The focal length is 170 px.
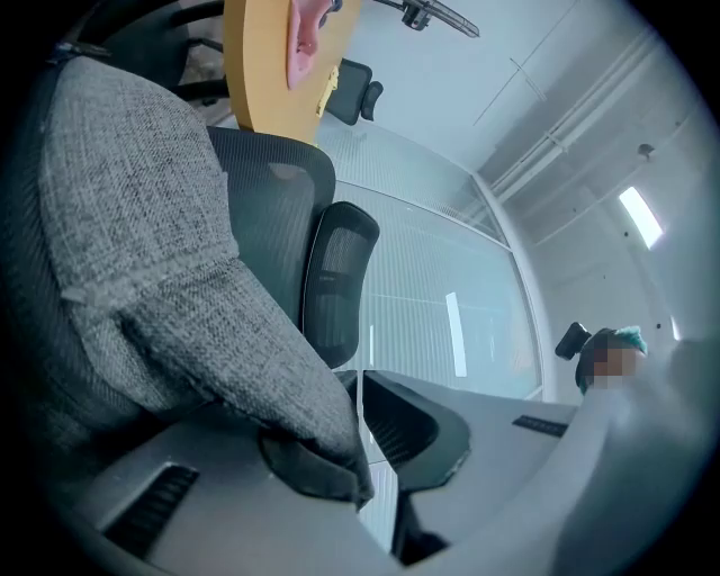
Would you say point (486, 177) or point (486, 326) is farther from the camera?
point (486, 177)

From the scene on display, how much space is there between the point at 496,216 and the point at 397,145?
109.8 cm

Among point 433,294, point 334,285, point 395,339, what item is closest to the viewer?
point 334,285

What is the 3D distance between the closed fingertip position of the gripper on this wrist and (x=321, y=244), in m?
0.26

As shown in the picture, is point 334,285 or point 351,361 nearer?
point 334,285

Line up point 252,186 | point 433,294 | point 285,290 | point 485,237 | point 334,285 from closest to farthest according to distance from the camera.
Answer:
point 252,186 → point 285,290 → point 334,285 → point 433,294 → point 485,237

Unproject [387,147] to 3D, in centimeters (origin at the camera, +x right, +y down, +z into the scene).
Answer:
(19.7, -102.9, 104.6)

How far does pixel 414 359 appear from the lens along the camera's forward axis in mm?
542

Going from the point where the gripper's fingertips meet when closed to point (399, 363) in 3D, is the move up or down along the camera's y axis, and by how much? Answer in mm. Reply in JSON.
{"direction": "down", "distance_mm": 201}

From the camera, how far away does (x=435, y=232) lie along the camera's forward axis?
0.82 m

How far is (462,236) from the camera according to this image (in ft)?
3.00

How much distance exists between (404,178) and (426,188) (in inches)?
6.77

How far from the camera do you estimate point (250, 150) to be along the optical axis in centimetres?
17.7

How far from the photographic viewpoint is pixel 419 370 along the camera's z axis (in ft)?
1.75

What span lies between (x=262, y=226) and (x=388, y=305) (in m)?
0.46

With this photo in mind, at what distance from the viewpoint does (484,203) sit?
1335 millimetres

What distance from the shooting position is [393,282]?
0.62m

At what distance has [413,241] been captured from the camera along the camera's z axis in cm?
74.0

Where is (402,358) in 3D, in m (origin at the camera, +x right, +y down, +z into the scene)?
(0.136, 0.239, 0.530)

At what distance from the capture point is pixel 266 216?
0.768ft

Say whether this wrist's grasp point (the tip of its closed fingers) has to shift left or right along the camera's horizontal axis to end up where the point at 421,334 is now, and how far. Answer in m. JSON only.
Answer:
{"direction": "right", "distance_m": 0.211}

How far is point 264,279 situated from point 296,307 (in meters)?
0.09

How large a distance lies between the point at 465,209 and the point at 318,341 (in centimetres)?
131.9

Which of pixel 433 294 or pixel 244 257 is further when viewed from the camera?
pixel 433 294

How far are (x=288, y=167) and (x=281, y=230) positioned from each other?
4.19 inches

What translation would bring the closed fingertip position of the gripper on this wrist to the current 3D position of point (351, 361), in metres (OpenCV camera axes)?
(-0.036, 0.169, 0.364)

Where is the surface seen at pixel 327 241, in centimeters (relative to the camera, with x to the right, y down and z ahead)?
(-6.4, -8.8, 31.9)
